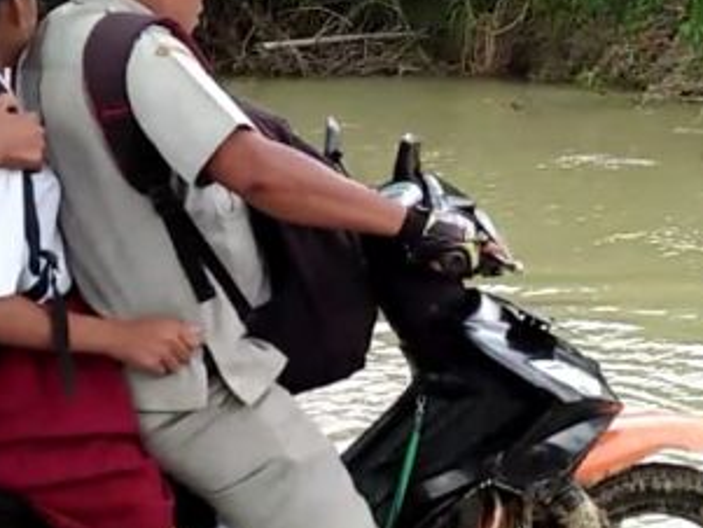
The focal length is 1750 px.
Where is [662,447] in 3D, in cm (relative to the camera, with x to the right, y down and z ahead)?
(63, 37, 352)

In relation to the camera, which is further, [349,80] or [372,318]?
[349,80]

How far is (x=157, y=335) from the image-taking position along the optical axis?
294 cm

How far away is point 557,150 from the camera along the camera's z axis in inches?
402

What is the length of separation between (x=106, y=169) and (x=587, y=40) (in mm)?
9739

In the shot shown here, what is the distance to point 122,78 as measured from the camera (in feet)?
9.46

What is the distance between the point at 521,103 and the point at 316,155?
8893 millimetres

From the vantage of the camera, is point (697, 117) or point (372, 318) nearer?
point (372, 318)

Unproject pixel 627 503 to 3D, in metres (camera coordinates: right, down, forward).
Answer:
(0.56, 0.49, 3.57)

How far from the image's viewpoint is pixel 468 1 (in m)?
12.9

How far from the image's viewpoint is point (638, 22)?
39.1 ft

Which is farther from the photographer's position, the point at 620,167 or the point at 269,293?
the point at 620,167

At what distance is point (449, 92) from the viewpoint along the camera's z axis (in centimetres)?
1243

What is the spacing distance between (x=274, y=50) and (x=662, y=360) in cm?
731

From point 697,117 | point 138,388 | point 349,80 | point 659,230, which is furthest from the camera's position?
point 349,80

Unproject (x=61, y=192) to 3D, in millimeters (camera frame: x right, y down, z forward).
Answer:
(-485, -122, 3008)

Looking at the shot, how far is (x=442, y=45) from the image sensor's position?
43.7 feet

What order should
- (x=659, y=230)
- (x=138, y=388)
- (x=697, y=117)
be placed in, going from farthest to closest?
(x=697, y=117) > (x=659, y=230) > (x=138, y=388)

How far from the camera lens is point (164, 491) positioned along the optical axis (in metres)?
3.05

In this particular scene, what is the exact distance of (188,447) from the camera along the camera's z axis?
306 centimetres

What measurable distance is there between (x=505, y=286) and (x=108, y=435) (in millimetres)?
4672

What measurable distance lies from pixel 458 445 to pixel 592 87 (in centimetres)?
899

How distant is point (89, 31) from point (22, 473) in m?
0.74
